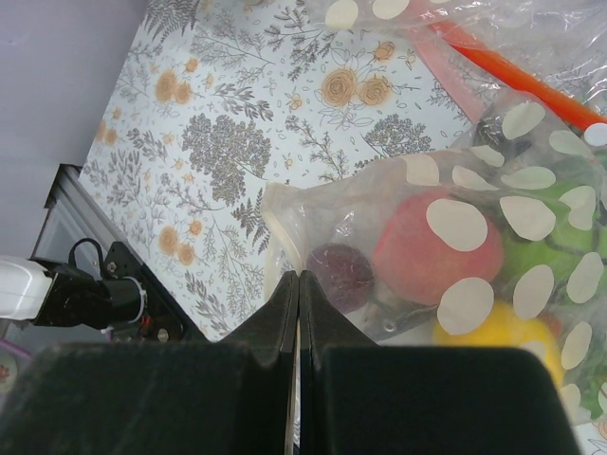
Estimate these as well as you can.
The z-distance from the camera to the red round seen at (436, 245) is 19.3 cm.
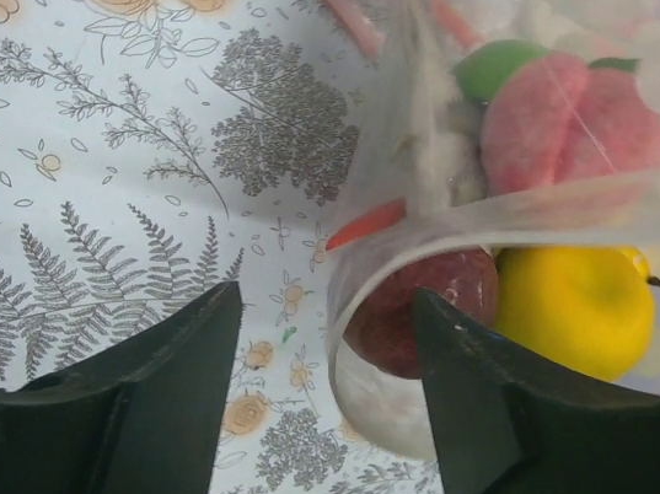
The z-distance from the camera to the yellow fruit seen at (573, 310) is 19.6 cm.
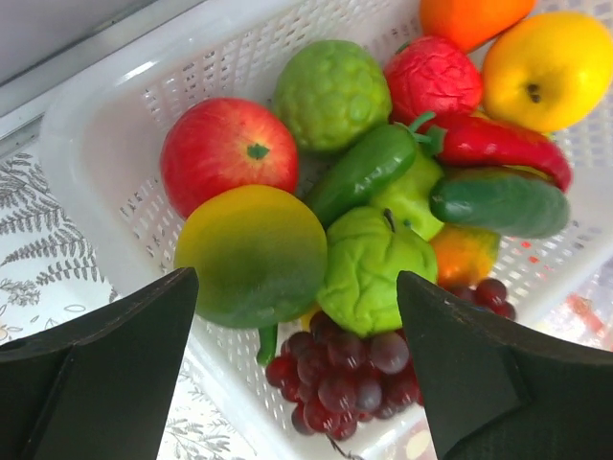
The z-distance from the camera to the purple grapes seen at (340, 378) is 19.5 cm.
